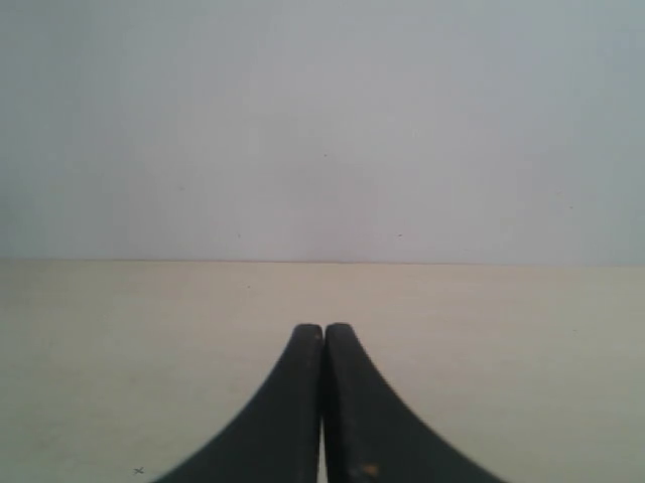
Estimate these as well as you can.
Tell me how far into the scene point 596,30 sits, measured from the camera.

0.523 metres.

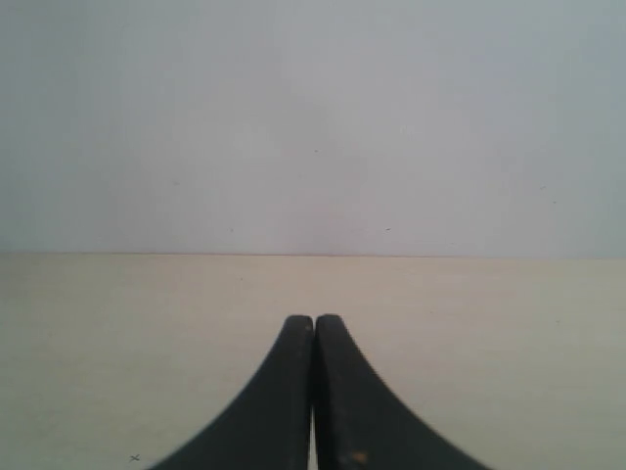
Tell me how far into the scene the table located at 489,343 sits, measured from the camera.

0.506 metres.

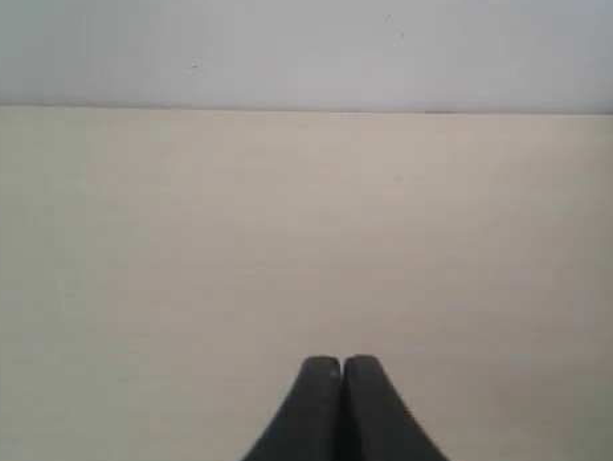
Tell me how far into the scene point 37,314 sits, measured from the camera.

0.420 metres.

